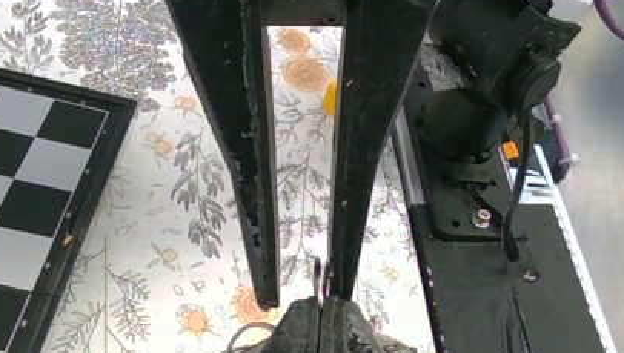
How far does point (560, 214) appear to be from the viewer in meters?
0.51

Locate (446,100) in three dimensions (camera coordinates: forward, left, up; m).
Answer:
(0.491, -0.100, 0.055)

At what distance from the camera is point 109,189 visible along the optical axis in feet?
1.44

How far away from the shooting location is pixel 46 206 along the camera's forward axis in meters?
0.40

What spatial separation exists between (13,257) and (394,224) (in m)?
0.25

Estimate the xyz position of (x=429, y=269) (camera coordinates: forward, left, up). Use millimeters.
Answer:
(449, -81, -64)

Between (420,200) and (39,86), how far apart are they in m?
0.28

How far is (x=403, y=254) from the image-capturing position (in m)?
0.46

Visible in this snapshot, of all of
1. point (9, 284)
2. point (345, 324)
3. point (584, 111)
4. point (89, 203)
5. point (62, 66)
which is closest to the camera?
point (345, 324)

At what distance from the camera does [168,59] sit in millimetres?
527

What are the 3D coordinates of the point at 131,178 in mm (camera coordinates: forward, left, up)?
(448, 120, -2)

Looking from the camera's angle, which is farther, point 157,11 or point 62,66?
point 157,11

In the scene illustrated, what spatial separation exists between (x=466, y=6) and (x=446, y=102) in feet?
0.27

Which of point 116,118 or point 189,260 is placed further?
point 116,118

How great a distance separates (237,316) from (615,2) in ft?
1.87

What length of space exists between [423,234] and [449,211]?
0.03m

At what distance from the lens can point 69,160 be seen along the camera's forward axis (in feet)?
1.39

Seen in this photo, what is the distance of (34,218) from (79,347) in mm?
81

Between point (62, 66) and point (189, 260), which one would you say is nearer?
point (189, 260)

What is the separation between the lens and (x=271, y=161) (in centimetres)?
14.4

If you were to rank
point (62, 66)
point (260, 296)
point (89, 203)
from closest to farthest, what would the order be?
point (260, 296)
point (89, 203)
point (62, 66)

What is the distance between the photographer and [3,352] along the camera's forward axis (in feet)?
1.11

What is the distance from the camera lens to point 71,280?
393 mm
